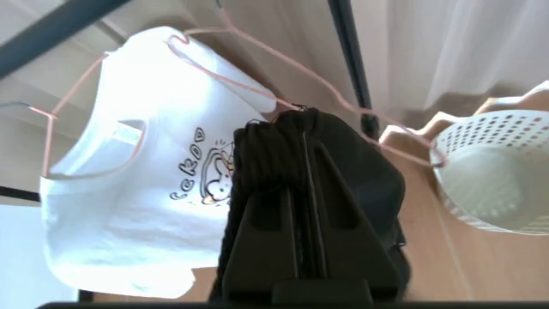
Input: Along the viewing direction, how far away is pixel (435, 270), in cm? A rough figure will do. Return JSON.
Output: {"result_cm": 106}
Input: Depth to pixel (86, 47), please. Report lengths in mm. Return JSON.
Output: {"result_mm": 519}
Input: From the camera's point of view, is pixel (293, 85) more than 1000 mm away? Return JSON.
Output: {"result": false}
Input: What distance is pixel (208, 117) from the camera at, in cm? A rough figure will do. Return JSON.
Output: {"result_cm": 60}
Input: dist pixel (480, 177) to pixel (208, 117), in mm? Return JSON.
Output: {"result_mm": 1086}
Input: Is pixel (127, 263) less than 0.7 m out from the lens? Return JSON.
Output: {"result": true}
